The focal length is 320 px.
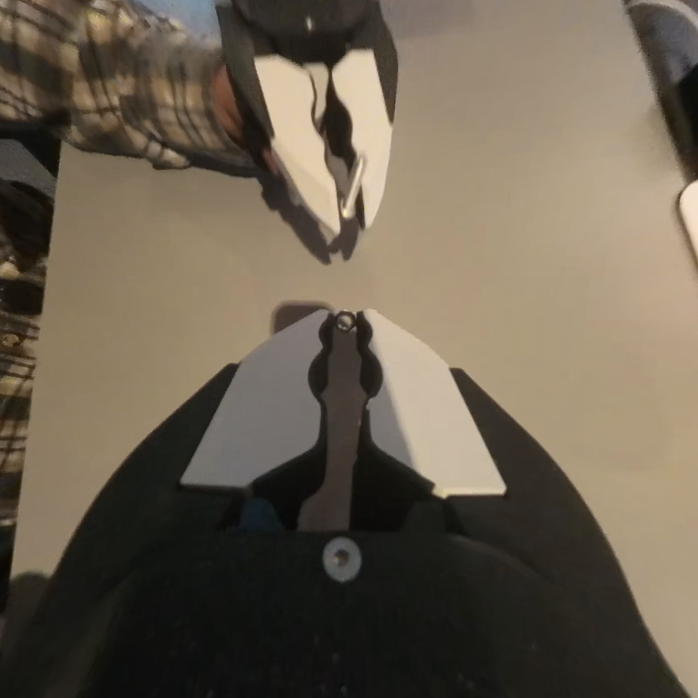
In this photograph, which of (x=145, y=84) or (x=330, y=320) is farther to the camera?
(x=145, y=84)

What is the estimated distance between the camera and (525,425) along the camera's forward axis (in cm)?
25.7

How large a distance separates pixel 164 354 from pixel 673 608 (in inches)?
16.48

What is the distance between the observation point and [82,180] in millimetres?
278

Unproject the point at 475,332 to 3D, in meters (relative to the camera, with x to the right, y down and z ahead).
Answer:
(0.106, -0.015, 0.268)

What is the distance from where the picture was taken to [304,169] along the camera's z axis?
161 millimetres

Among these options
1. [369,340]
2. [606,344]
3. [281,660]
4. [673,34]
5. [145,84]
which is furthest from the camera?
[673,34]

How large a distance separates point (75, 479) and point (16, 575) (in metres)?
0.068

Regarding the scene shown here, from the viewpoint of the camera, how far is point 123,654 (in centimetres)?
4.1

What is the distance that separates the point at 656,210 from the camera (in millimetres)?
294

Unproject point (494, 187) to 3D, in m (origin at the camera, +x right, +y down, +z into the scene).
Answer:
(0.135, -0.151, 0.293)

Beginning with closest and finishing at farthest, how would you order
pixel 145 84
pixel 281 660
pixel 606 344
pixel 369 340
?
1. pixel 281 660
2. pixel 369 340
3. pixel 145 84
4. pixel 606 344

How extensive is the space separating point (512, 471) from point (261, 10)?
8.96 inches

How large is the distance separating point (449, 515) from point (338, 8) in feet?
0.773

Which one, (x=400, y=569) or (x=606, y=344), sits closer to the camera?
(x=400, y=569)

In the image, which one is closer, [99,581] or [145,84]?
[99,581]

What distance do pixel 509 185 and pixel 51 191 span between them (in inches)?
20.73

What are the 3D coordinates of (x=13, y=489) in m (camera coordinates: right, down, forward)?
(-0.302, 0.126, 0.292)

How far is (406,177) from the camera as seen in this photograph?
11.47 inches

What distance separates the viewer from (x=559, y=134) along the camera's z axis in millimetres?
305

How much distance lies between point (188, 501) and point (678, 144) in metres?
0.486

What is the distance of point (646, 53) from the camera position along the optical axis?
0.326 m

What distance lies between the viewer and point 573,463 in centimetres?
25.3
